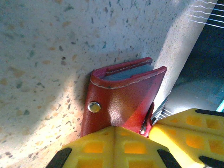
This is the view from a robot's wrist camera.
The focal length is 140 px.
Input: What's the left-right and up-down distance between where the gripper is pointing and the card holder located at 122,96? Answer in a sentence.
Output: To line the gripper up with the card holder located at 122,96, it should move 0.5 centimeters right and 3.2 centimeters up.
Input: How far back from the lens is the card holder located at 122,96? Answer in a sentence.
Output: Seen from the camera, the card holder located at 122,96 lies at a depth of 7.5 centimeters.
